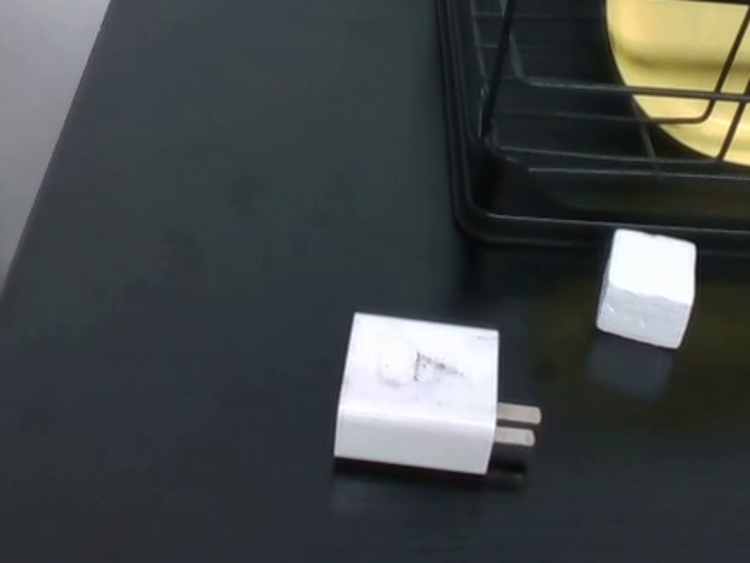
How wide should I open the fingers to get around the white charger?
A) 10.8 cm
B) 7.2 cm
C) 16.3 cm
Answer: B) 7.2 cm
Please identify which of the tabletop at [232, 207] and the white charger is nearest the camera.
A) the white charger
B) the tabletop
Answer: A) the white charger
